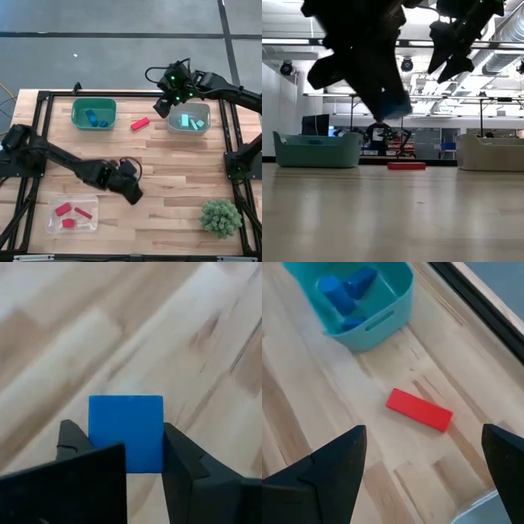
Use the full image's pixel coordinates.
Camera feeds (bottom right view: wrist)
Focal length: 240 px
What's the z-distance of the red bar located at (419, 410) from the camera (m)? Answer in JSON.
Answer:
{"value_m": 0.322}
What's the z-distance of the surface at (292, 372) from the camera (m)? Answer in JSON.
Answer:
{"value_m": 0.400}
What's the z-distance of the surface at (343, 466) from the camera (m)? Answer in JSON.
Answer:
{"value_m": 0.077}
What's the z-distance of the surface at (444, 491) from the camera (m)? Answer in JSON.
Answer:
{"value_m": 0.300}
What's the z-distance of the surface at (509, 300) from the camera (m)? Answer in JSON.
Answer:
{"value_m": 1.272}
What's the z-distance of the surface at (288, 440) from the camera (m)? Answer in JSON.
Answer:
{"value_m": 0.367}
